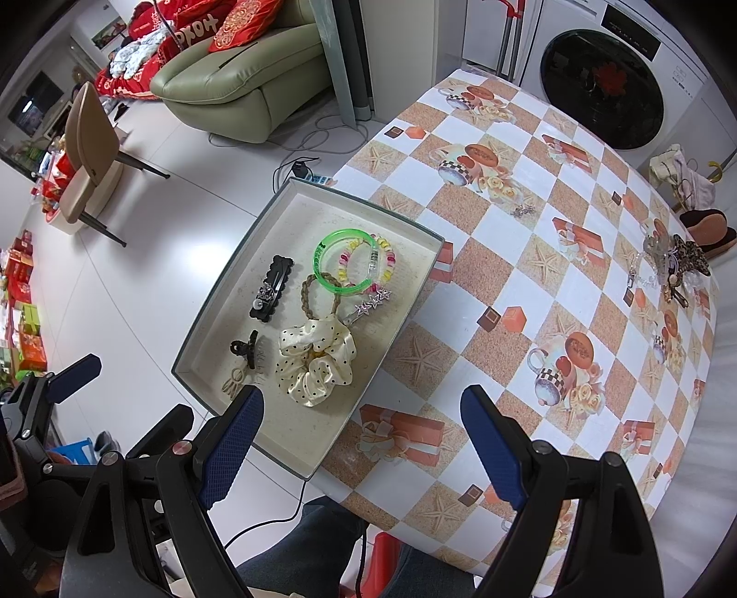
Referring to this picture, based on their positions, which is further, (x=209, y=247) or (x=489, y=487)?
(x=209, y=247)

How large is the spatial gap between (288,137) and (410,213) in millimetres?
1093

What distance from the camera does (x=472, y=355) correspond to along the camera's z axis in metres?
0.293

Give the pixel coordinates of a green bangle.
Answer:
[345,264]

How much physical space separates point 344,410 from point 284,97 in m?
1.054

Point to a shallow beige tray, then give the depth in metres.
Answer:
(294,441), 0.287 metres

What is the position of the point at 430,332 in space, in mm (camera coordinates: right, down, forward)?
(76, 20, 304)

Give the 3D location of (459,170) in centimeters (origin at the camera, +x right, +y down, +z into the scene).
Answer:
(13.6, -19.9, 34.0)

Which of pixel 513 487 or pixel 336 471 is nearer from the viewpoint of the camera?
pixel 513 487

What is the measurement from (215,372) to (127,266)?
4.345 feet

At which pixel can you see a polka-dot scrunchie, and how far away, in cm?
(317,361), 26.3 cm

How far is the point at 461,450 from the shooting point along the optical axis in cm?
27.3

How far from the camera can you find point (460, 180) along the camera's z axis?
337 millimetres

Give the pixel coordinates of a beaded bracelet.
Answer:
[368,259]

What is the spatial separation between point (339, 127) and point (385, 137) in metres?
0.913

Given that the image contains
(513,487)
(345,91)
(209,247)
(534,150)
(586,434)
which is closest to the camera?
(513,487)

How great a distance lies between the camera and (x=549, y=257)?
30.2 cm

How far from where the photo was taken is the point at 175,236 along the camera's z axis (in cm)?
106.4

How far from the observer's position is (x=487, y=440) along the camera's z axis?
0.087 metres

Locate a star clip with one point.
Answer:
(371, 304)

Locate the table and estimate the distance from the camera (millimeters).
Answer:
(529, 230), 312 millimeters

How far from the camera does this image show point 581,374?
0.268 meters

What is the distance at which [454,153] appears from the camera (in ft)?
1.136
